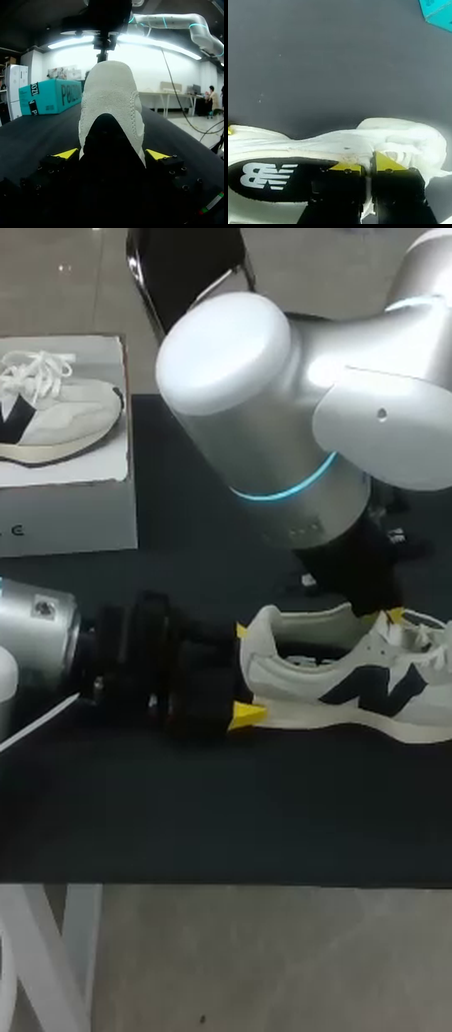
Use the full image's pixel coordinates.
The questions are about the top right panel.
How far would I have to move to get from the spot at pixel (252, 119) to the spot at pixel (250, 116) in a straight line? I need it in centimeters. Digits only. 0.4
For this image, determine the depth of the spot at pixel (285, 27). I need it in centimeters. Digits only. 19.3
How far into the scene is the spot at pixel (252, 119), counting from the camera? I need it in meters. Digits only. 0.180
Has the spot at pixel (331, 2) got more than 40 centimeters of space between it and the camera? Nope.
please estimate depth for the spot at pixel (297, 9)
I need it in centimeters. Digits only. 19.7
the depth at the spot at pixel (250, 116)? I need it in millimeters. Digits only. 180
